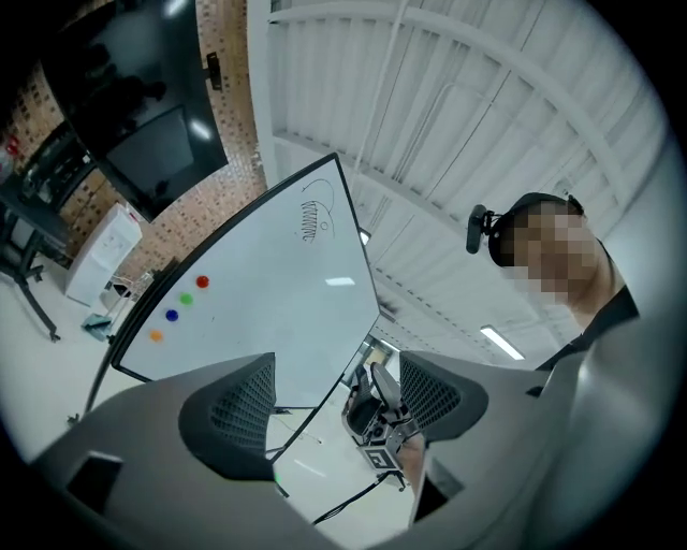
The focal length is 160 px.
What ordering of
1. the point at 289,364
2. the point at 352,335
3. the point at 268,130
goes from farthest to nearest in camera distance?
the point at 268,130 > the point at 352,335 > the point at 289,364

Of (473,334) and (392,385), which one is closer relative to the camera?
(392,385)

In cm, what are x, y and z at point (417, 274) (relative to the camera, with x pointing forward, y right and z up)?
(256.7, 127.8, -7.4)

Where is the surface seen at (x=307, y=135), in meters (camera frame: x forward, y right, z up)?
(1.726, -0.433, 1.746)

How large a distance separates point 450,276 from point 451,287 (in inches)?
10.12

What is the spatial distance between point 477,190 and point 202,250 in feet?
6.350

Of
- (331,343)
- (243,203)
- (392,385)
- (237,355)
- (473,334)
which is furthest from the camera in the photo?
(473,334)

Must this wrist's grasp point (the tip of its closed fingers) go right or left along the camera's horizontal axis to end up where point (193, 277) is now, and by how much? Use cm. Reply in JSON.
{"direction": "left", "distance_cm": 33.8}

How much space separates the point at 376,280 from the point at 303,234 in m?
2.783

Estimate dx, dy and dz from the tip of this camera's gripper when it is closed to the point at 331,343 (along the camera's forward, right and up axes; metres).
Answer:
(0.730, -0.061, -0.348)

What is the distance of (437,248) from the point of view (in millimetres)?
1941

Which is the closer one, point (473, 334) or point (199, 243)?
point (199, 243)

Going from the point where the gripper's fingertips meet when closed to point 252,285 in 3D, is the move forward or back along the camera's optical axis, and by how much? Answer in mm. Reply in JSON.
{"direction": "forward", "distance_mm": 305}

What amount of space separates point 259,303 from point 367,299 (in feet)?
2.419

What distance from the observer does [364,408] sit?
0.226 metres

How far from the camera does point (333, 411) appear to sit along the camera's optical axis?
365.4 cm

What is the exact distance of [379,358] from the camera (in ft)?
19.425

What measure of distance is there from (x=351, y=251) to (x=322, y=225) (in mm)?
233

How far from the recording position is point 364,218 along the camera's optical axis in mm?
2339

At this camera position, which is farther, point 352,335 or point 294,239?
point 352,335

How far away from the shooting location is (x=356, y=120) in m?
1.297

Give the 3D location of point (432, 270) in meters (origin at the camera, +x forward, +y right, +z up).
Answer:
(2.285, 1.395, -0.002)

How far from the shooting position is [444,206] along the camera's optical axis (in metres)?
1.488

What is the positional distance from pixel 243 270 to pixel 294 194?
25.7 centimetres

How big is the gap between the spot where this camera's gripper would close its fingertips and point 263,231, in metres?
0.394

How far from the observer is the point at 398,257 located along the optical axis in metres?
2.527

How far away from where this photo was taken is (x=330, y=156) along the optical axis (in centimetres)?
49.5
